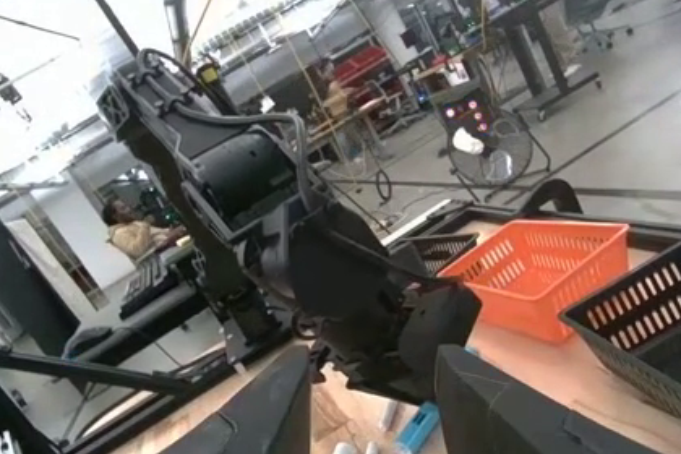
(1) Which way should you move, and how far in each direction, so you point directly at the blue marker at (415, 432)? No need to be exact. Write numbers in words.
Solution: right two inches / down eight inches
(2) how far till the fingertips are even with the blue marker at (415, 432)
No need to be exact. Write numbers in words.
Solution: ten inches
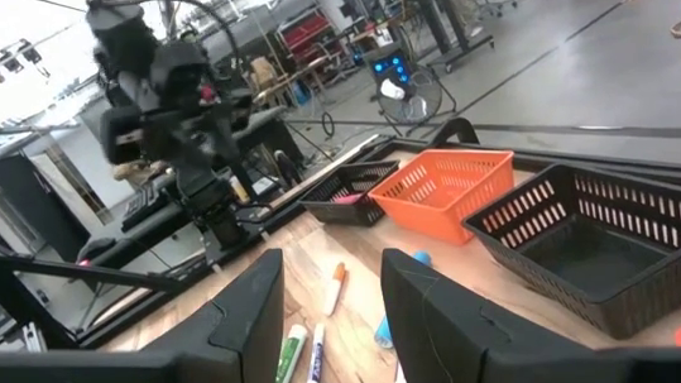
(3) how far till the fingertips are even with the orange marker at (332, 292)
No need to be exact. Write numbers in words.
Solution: twelve inches
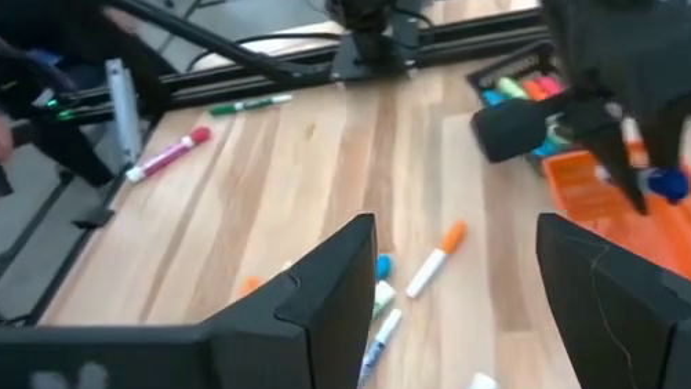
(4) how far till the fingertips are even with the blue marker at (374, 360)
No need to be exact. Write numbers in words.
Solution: eight inches
